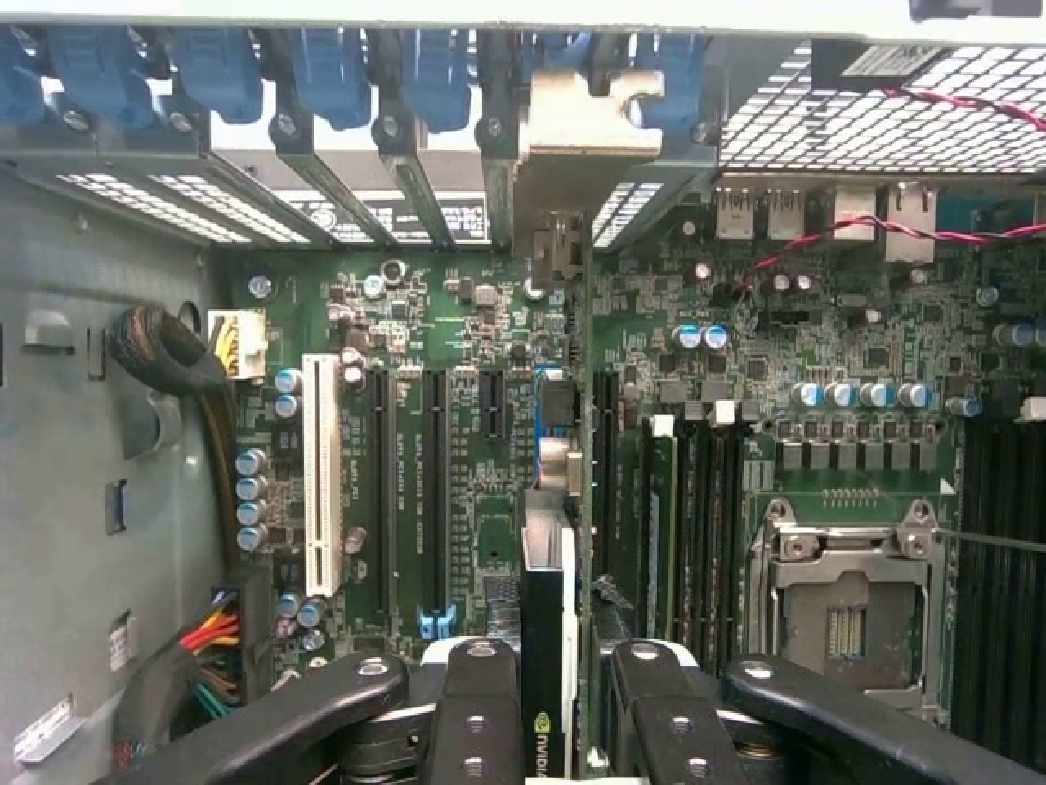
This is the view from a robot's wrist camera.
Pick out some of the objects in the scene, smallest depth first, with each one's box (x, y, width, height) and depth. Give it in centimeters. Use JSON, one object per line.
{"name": "blue plastic latch", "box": [291, 28, 80, 103], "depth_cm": 11.1}
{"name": "blue plastic latch", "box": [47, 26, 108, 103], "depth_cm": 11.1}
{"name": "blue plastic latch", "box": [173, 28, 90, 96], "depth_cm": 11.2}
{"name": "blue plastic latch", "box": [634, 34, 72, 107], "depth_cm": 11.2}
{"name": "blue plastic latch", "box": [402, 29, 69, 105], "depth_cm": 11.3}
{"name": "blue plastic latch", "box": [538, 33, 54, 37], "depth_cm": 11.6}
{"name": "black cable bundle", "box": [108, 304, 131, 265], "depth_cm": 17.3}
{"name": "black cable bundle", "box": [113, 639, 88, 130], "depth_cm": 18.2}
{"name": "white power connector", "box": [208, 309, 60, 72], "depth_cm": 21.6}
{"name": "white pci slot", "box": [302, 355, 41, 242], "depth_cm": 22.6}
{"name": "blue plastic latch", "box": [418, 605, 38, 36], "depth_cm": 23.2}
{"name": "green computer motherboard", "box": [227, 206, 819, 518], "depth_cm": 24.2}

